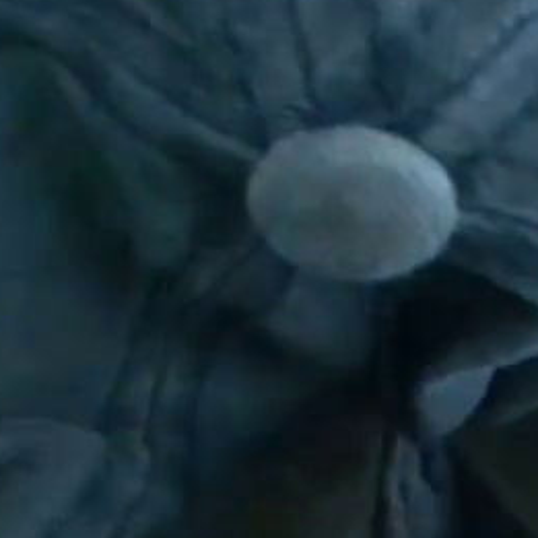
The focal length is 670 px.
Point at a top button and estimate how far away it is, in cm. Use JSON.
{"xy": [353, 194], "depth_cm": 7.8}
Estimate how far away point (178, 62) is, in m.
0.081
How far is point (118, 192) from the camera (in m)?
0.088
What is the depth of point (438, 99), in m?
0.077
